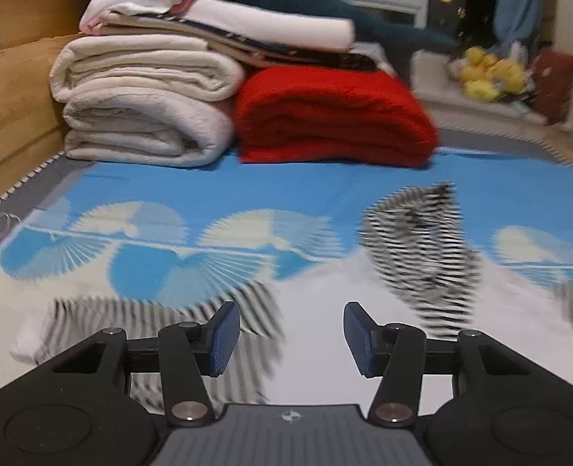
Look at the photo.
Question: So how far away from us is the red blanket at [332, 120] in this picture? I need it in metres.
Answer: The depth is 0.905 metres.

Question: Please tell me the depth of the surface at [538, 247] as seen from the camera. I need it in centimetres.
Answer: The camera is 69.2 centimetres from the surface at [538, 247].

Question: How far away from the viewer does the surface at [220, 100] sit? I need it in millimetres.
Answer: It's 953 millimetres away.

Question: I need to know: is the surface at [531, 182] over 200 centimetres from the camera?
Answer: no

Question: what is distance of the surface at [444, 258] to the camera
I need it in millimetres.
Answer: About 610 millimetres.

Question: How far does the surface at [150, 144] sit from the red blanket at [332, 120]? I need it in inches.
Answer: Straight line: 20.5 inches.

